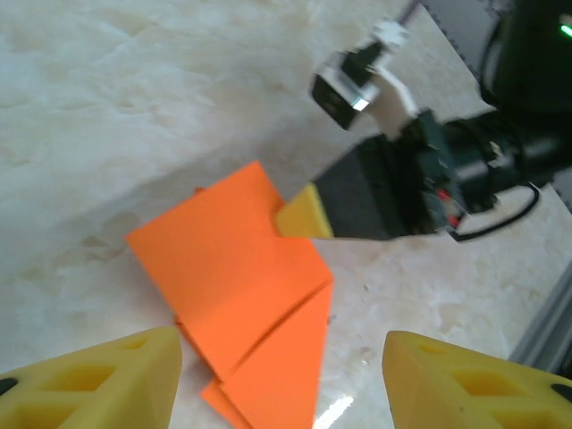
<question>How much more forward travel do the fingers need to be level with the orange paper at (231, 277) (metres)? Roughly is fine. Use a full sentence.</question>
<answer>The fingertips would come level with the orange paper at (231, 277) after a forward move of 0.10 metres.</answer>
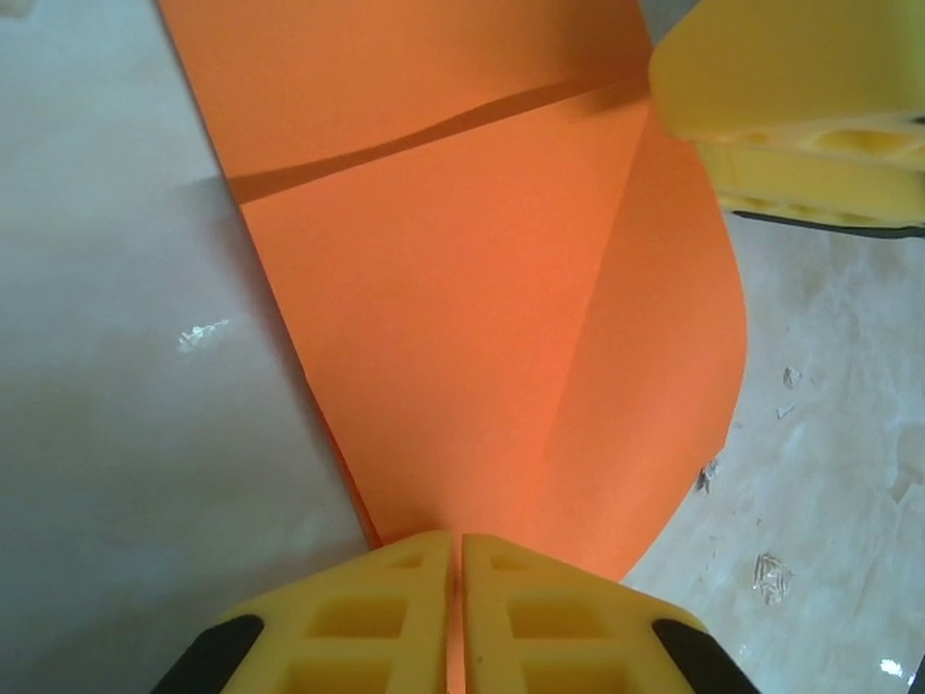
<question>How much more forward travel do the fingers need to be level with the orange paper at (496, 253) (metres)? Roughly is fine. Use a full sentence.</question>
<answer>The fingertips would come level with the orange paper at (496, 253) after a forward move of 0.03 metres.</answer>
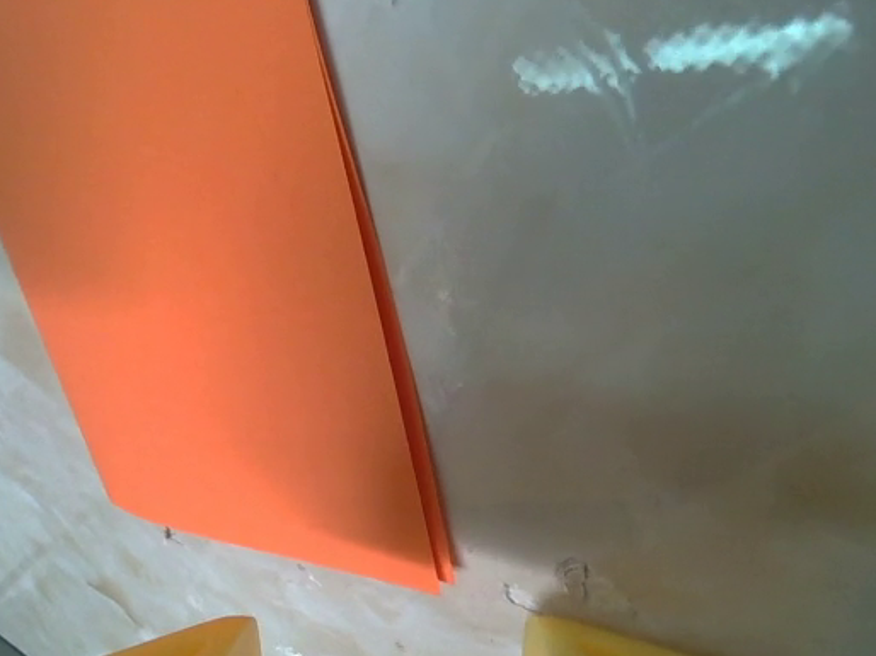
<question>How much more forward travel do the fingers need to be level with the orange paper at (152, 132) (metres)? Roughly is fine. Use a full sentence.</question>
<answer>The fingertips would come level with the orange paper at (152, 132) after a forward move of 0.04 metres.</answer>
